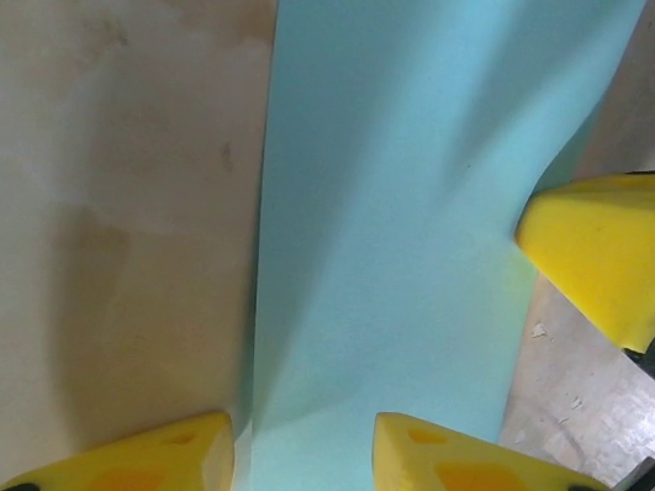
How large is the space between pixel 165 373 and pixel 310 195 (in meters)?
0.038

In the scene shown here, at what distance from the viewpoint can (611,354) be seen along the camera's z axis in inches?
8.95

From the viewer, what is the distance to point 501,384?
0.163 m

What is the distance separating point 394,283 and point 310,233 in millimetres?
29

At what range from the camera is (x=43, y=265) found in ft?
0.198

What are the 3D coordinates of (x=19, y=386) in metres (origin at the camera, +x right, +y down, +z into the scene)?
(-0.043, 0.020, 0.064)

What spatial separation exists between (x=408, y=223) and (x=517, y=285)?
0.058 m

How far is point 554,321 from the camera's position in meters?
0.172

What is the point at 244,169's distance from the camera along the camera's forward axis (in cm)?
7.4

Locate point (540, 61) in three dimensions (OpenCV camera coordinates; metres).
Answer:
(0.048, -0.041, 0.112)

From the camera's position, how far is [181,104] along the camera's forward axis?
0.212ft

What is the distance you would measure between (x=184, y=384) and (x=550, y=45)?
10.6cm

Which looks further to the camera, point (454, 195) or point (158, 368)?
point (454, 195)

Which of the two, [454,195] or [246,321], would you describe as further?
[454,195]

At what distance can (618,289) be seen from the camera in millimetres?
109

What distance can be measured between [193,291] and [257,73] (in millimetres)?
35

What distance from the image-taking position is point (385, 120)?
0.089 meters

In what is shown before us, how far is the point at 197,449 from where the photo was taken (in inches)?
2.86

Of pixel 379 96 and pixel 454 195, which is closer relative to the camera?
pixel 379 96

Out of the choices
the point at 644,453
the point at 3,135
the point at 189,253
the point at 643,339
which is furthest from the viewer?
the point at 644,453

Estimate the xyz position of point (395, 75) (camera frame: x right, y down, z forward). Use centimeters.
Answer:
(1.2, -3.0, 8.7)

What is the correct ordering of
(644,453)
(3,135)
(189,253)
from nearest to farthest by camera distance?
(3,135) < (189,253) < (644,453)

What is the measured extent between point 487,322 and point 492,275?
0.65 inches
